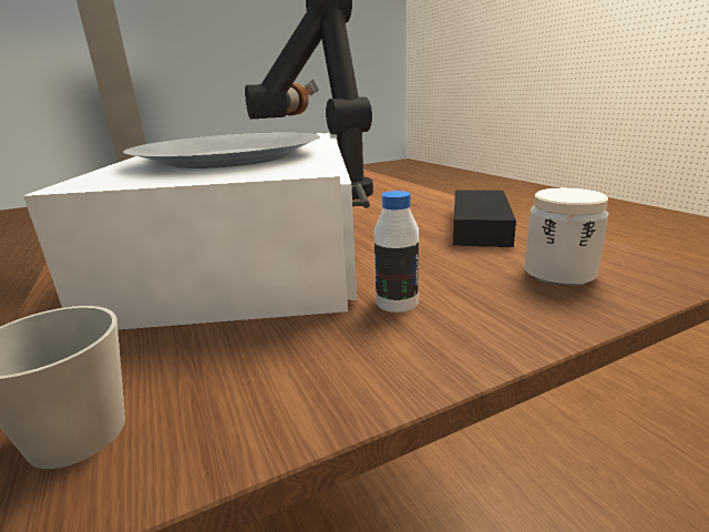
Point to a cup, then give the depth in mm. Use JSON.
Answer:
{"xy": [62, 392], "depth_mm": 267}

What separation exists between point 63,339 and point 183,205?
15.8cm

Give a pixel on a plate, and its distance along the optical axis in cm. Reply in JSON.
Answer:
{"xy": [223, 146], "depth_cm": 65.5}

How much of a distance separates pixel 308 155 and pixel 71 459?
42.0 centimetres

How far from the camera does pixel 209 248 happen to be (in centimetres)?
43.9

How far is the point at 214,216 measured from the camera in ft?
1.400

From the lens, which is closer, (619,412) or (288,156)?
(288,156)

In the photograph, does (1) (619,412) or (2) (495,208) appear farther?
(1) (619,412)

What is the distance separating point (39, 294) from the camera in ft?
1.849

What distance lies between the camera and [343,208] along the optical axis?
1.460 feet

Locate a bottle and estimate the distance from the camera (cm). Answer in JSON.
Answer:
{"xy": [397, 254], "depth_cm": 44.5}

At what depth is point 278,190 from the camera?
42.2 cm

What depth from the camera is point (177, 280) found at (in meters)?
0.449

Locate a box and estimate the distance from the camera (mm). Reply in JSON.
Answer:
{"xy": [483, 218], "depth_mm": 638}

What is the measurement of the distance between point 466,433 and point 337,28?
104.3 centimetres

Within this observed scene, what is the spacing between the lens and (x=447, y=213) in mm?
829

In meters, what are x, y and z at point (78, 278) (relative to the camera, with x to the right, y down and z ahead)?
(-0.285, 0.013, 0.440)

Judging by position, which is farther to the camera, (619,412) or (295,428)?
(619,412)

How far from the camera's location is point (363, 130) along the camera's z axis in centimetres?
95.3

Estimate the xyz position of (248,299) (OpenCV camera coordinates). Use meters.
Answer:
(-0.115, 0.037, 0.464)

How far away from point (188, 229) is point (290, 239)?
0.102 meters
